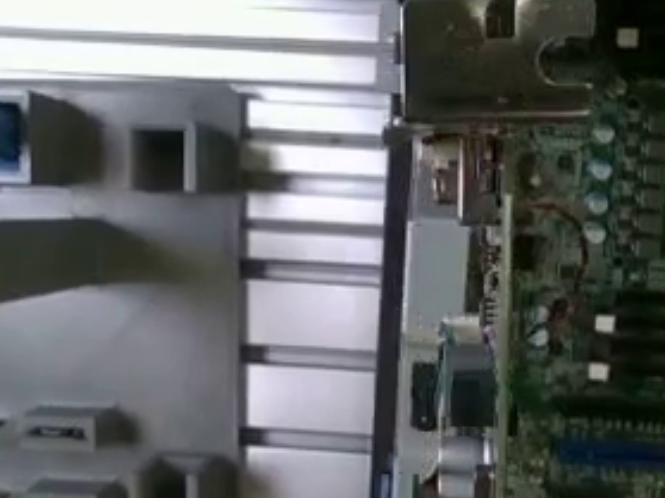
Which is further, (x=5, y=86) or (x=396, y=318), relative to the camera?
(x=5, y=86)

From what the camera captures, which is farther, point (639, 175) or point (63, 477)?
point (63, 477)

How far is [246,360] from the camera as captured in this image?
1.443ft

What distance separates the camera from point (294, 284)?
435 mm

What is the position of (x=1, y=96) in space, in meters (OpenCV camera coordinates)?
(-0.135, -0.061, 0.400)

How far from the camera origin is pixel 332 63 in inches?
16.96

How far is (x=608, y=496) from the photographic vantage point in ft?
1.317

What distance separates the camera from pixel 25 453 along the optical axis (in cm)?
44.1

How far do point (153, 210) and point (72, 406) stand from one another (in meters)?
0.100

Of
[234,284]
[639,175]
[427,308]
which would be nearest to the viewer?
[427,308]

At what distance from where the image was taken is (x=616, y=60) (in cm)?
39.3

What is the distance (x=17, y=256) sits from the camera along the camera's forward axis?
34.6 centimetres

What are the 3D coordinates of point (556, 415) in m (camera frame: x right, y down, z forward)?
(0.099, 0.073, 0.403)

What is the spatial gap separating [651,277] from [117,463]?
0.847ft

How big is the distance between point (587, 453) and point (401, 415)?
173mm

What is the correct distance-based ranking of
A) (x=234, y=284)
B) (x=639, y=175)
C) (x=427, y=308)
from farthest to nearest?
(x=234, y=284)
(x=639, y=175)
(x=427, y=308)

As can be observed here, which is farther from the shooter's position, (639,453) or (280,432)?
(280,432)

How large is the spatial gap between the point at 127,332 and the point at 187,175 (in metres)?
0.089

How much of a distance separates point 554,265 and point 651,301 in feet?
0.144

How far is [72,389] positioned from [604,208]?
10.01 inches

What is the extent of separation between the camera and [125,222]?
43.8 centimetres

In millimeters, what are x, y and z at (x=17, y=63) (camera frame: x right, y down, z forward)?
(-143, -83, 447)

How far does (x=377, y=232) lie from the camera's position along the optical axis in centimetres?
43.0
